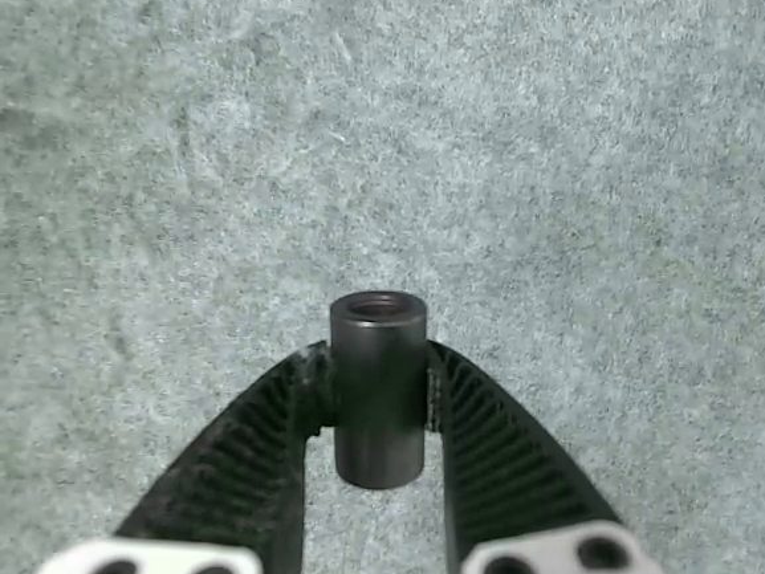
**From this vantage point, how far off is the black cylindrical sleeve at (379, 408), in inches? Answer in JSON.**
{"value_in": 4.9}

